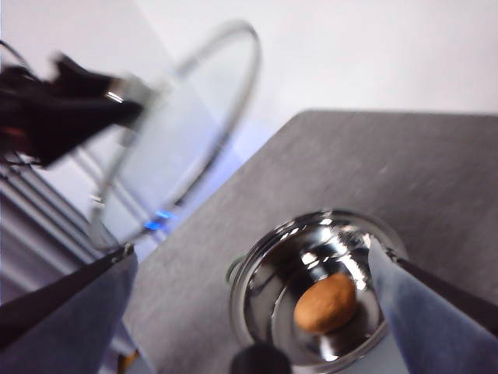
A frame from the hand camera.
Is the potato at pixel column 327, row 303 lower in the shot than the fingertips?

Yes.

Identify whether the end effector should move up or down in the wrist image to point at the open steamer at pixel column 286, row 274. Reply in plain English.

To point right at the open steamer at pixel column 286, row 274, the image-frame shift for the gripper is down.

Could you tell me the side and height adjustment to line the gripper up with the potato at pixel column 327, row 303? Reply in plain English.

For a straight-on approach to the potato at pixel column 327, row 303, shift the end effector 3.6 inches right and 9.0 inches down.

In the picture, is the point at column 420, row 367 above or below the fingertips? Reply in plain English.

The point at column 420, row 367 appears below the fingertips in the picture.

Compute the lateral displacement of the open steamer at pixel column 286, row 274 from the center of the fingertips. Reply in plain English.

In the left-right direction, the open steamer at pixel column 286, row 274 is displaced from the claw by 2.0 inches right.

